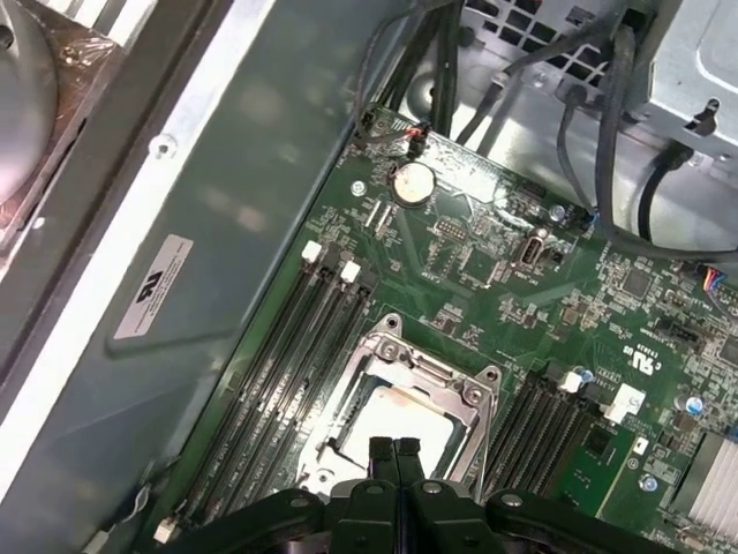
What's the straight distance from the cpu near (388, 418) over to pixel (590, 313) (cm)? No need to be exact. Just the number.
11

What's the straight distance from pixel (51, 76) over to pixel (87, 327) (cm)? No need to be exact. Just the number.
24

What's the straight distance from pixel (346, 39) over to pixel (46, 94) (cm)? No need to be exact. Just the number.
19

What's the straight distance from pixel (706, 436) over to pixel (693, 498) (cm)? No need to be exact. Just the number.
3

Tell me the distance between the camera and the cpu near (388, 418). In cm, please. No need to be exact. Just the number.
22

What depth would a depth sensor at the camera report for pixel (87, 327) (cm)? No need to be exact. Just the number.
8

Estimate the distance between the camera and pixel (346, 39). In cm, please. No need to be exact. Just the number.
16

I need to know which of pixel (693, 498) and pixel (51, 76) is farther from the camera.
pixel (51, 76)

